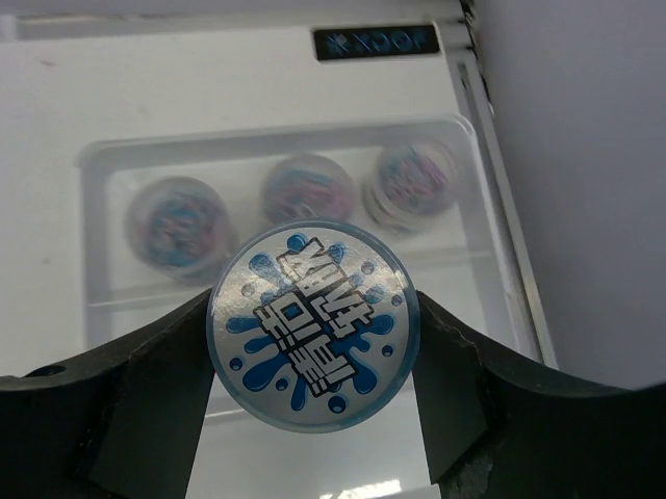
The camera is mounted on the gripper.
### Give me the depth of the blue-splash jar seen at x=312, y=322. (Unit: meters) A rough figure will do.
0.12

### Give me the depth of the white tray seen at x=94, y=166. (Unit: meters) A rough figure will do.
0.27

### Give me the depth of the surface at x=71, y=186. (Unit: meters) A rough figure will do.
0.29

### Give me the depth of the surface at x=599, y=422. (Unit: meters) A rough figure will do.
0.05

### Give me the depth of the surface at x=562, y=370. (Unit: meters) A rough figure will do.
0.34

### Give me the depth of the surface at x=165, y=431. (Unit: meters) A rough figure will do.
0.10

